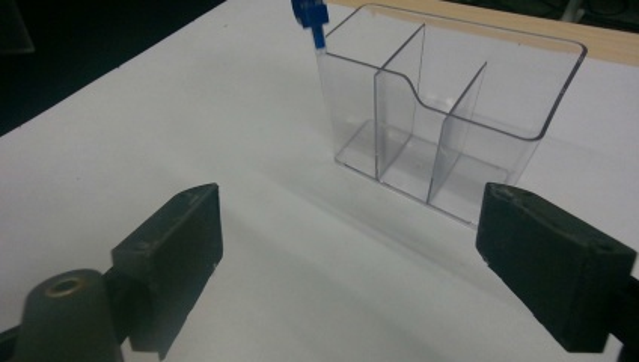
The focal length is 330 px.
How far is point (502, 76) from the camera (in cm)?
18.8
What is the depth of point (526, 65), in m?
0.177
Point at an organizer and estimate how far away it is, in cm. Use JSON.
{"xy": [445, 86], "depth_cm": 21.8}
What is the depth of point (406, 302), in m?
0.193
